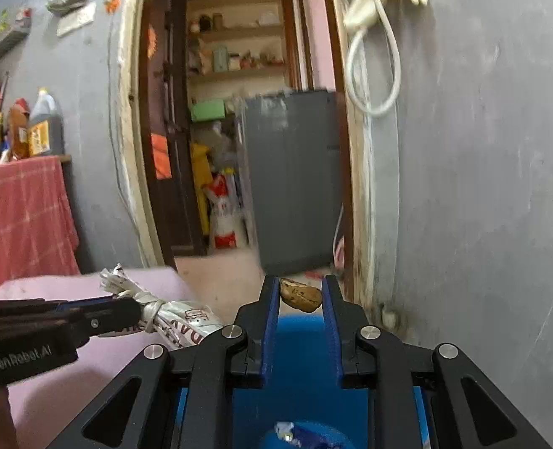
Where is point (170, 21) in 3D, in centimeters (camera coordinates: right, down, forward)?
(-71.7, -128.5, 117.3)

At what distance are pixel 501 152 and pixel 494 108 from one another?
0.295 ft

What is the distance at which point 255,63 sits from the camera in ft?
5.705

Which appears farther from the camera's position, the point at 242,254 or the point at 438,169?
the point at 242,254

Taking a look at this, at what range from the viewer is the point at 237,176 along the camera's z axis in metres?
1.692

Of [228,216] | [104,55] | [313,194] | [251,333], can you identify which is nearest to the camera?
[251,333]

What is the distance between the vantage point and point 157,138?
137.4cm

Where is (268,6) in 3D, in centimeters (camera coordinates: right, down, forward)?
(-11.0, -184.7, 162.3)

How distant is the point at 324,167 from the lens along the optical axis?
3.701ft

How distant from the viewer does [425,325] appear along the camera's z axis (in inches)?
26.86

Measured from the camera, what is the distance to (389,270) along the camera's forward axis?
2.858 ft

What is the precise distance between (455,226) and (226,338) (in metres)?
0.640

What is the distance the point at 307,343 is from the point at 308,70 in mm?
1824

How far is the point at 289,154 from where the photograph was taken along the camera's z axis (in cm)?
108.7

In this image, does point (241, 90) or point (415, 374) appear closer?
point (415, 374)

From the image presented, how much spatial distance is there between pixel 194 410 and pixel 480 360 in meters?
0.700

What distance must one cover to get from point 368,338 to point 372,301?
94.3 cm

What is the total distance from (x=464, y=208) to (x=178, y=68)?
162.4cm

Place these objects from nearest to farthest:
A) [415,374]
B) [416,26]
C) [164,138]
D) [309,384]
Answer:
[415,374] < [309,384] < [416,26] < [164,138]

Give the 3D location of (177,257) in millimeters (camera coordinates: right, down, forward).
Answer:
(-652, 216, 1611)

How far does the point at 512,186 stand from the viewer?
332 mm

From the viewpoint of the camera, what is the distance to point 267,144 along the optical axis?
105.8 cm

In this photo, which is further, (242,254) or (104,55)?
(242,254)
